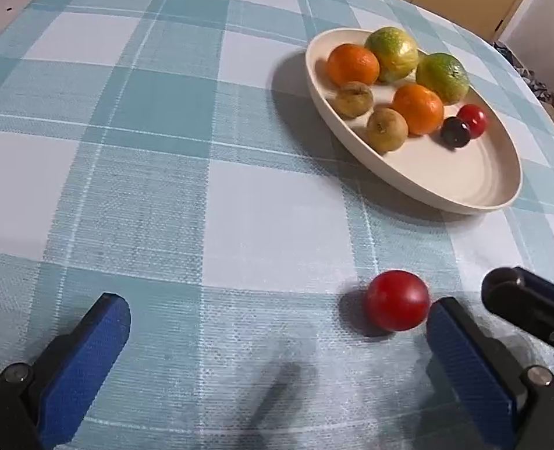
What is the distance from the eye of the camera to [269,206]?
211 mm

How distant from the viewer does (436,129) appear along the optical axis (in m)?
0.304

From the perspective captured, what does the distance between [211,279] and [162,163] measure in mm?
79

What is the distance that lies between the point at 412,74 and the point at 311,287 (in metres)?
0.276

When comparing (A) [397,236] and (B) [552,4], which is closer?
(A) [397,236]

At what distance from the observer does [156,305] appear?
6.37 inches

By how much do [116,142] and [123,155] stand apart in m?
0.012

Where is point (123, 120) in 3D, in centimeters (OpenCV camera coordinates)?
(-10.2, -6.8, 21.4)

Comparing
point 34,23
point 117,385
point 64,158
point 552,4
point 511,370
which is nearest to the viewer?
point 511,370

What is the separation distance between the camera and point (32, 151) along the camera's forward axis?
180 mm

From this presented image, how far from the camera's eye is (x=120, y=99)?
0.223m

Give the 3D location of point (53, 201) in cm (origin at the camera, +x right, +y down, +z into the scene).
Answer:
(-12.3, -1.0, 17.0)

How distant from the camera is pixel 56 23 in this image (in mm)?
249

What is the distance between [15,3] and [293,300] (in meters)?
1.722

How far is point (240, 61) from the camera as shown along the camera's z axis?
0.928ft

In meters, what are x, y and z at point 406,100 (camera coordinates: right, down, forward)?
(0.108, -0.102, 0.270)

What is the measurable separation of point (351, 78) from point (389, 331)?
0.657 ft

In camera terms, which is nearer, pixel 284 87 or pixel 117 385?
pixel 117 385

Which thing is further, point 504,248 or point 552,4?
point 552,4

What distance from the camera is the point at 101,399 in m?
0.131

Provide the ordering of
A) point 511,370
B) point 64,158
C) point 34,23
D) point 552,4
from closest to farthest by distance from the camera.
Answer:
1. point 511,370
2. point 64,158
3. point 34,23
4. point 552,4

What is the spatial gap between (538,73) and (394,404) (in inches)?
110.91

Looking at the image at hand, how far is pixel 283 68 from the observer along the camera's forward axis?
294 millimetres
